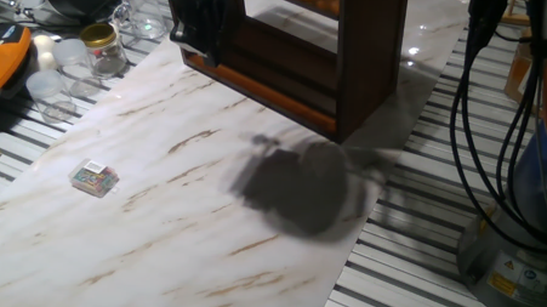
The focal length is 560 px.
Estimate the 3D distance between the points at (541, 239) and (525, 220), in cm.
2.9
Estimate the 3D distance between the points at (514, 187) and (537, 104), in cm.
18.8
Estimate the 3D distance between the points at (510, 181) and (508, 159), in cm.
3.4
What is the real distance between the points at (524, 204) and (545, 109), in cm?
19.3
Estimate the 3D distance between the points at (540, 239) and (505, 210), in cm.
5.5
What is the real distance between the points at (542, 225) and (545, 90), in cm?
21.6
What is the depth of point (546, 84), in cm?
51.2
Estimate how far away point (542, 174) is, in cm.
67.5
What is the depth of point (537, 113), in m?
0.536
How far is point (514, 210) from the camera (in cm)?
69.2
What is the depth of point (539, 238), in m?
0.676
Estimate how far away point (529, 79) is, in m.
0.545
